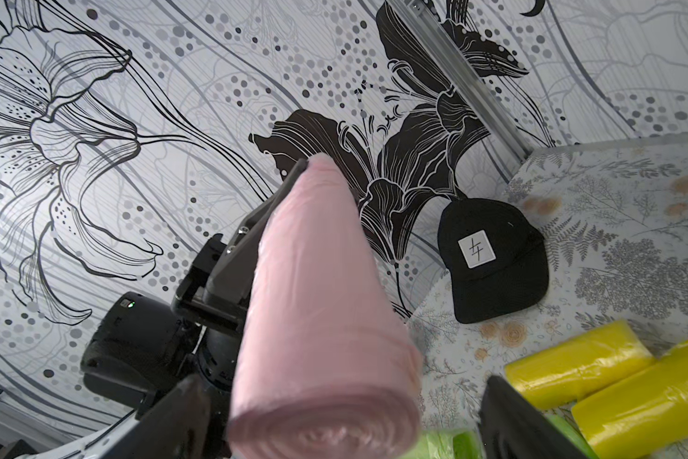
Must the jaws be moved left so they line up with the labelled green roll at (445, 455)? Nope.
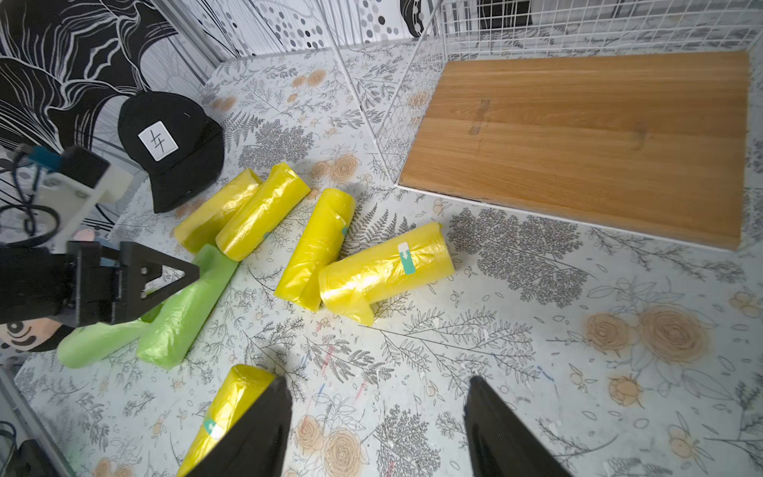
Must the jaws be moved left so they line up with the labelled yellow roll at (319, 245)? Yep.
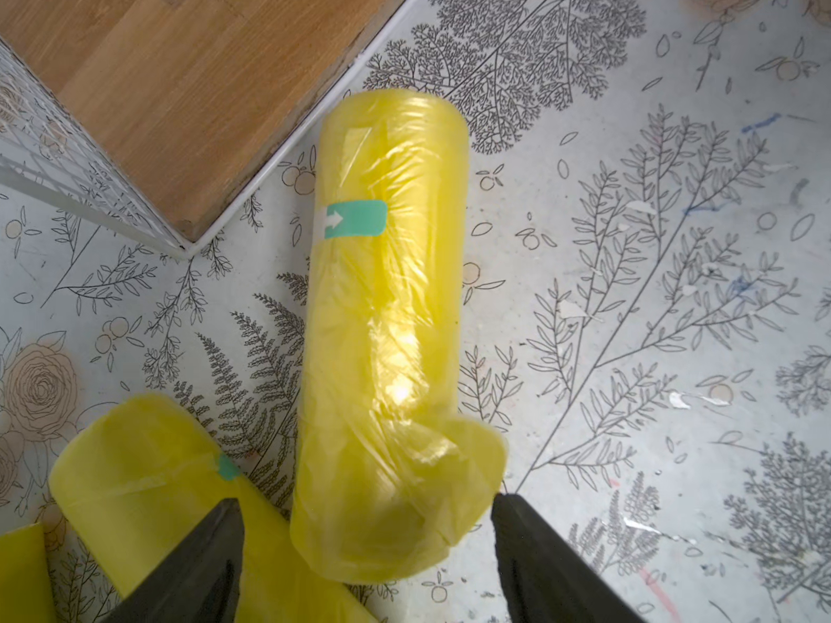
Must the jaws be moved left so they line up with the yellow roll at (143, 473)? Yep.
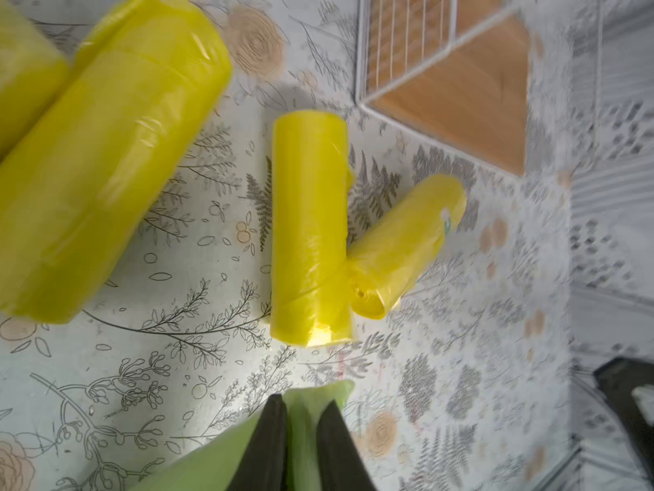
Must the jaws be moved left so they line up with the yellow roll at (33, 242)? Yep.
